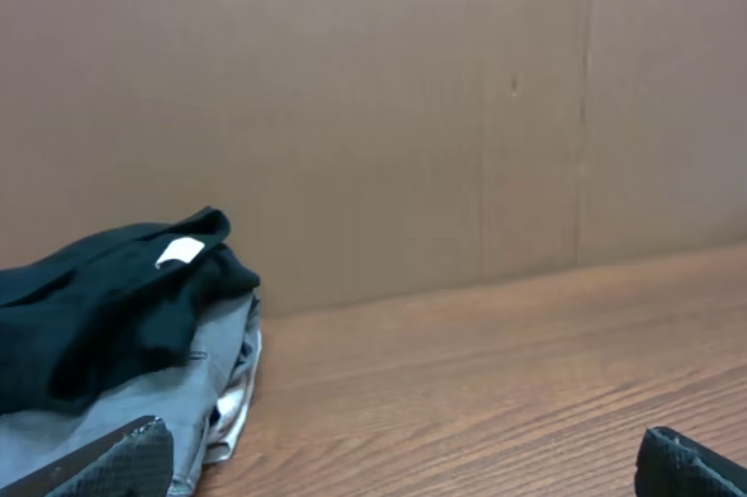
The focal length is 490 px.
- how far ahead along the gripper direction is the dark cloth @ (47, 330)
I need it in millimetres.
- 196 mm
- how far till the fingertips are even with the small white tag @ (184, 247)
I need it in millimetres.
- 281 mm
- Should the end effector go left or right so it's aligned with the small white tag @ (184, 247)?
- left
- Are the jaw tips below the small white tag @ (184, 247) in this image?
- yes
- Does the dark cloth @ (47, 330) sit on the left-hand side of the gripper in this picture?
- yes
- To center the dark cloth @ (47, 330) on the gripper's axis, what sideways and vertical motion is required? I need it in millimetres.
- left: 236 mm, down: 102 mm
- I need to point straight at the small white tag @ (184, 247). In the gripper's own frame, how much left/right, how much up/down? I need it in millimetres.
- left: 176 mm, down: 80 mm
